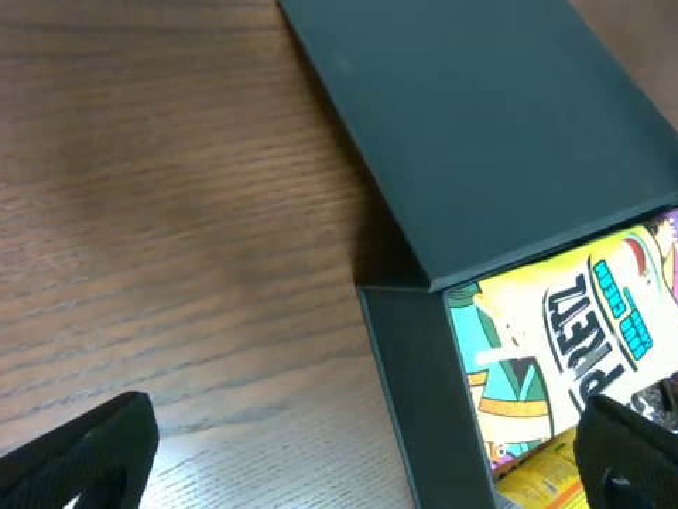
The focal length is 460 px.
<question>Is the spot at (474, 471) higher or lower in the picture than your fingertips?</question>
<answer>Lower</answer>
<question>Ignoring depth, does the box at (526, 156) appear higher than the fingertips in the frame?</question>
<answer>Yep</answer>
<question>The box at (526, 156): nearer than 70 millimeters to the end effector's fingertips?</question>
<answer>Nope</answer>
